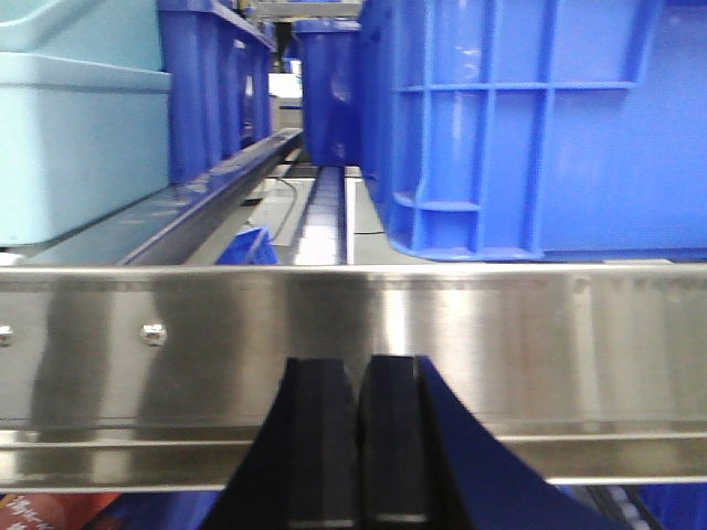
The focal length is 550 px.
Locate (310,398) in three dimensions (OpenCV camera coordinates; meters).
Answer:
(-0.007, 0.026, 0.094)

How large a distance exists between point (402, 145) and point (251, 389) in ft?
0.484

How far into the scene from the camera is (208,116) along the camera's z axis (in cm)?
53.8

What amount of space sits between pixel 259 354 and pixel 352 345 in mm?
36

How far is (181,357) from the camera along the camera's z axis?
20.8cm

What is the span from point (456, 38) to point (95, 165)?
0.245 meters

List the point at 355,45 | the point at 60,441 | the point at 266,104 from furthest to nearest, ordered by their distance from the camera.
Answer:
the point at 266,104
the point at 355,45
the point at 60,441

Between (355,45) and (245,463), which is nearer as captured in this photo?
(245,463)

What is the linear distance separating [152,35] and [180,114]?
6.9 cm

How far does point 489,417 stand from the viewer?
221mm

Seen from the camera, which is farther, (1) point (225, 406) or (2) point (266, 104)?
(2) point (266, 104)

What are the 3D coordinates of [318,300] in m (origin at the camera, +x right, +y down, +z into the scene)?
(-0.013, 0.021, 0.210)

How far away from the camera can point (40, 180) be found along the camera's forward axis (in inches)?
11.77

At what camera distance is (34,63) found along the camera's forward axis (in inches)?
11.10

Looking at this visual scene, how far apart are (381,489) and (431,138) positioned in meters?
0.200

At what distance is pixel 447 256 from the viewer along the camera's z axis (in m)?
0.261

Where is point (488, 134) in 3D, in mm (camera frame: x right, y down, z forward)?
(62, -51, 250)

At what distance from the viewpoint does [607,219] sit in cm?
27.0

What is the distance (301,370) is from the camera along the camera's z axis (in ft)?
0.339

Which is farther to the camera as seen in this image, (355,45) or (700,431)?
(355,45)

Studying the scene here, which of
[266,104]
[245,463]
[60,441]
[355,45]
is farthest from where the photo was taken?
[266,104]

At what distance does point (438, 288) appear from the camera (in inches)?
8.37

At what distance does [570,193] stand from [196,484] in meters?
0.215
